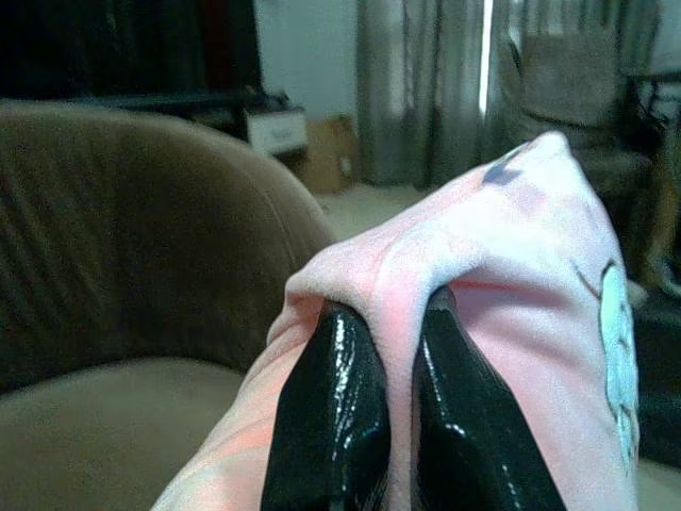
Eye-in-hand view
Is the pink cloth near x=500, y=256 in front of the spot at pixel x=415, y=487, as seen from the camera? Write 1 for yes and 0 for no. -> 0
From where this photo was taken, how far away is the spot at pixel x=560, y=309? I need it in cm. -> ~12.6cm
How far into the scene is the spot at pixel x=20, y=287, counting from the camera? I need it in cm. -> ~52.5cm
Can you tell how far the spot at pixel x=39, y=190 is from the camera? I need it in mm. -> ~541mm
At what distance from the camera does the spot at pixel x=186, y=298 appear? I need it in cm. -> ~54.7cm
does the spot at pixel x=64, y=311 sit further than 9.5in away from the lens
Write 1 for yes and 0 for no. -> 1
